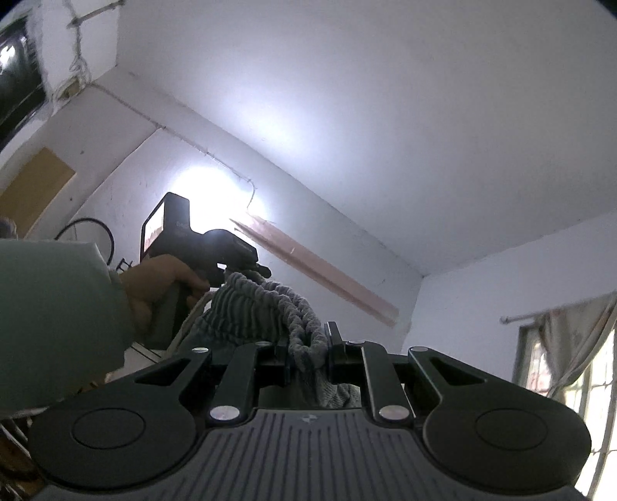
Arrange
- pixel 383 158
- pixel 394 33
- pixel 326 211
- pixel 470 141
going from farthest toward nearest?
pixel 326 211 → pixel 383 158 → pixel 470 141 → pixel 394 33

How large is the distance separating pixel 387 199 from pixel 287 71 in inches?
45.38

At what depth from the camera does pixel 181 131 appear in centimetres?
206.3

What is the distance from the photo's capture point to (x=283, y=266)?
6.663 ft

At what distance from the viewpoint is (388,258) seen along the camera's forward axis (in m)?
2.493

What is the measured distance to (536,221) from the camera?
1505 mm

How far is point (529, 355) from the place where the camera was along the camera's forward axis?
128.7 centimetres

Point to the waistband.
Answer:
(255, 303)

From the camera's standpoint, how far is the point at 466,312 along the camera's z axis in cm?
189.2

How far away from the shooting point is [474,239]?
194.7 centimetres

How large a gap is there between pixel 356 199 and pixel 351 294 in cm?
73.8

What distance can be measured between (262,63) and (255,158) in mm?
831

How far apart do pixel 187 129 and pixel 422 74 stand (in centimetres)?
185.2

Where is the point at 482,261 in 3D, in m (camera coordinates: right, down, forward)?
(1.393, -0.006, 2.023)

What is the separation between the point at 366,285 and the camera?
2.299m

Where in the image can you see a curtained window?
(569,353)

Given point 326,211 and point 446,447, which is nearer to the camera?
point 446,447

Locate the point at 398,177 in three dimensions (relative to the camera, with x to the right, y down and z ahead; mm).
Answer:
(608, -573, 1846)
